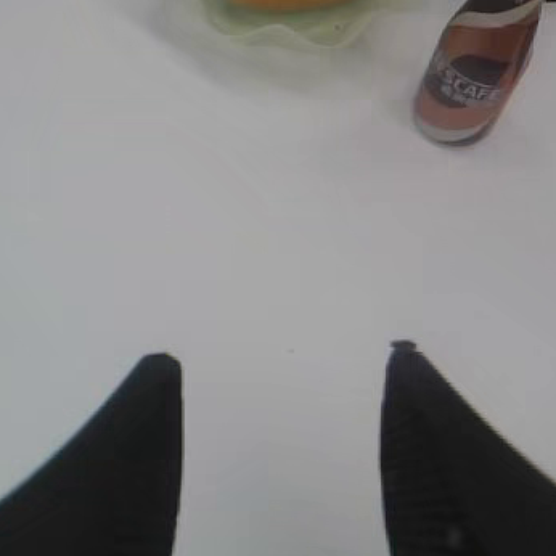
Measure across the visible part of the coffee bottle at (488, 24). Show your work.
Actual size ≈ 4.5 cm
Endpoints: (460, 10), (530, 45)
Size in pixels = √((530 - 460)² + (45 - 10)²) = 78 px
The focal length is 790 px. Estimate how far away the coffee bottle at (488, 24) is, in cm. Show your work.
Depth = focal length × actual size / size in pixels = 790 × 4.5 / 78 = 45.6 cm
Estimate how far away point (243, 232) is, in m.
0.483
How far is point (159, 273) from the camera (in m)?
0.461
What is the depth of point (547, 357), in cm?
46.2
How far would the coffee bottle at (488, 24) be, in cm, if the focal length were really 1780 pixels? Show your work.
Depth = focal length × actual size / size in pixels = 1780 × 4.5 / 78 = 102.7 cm
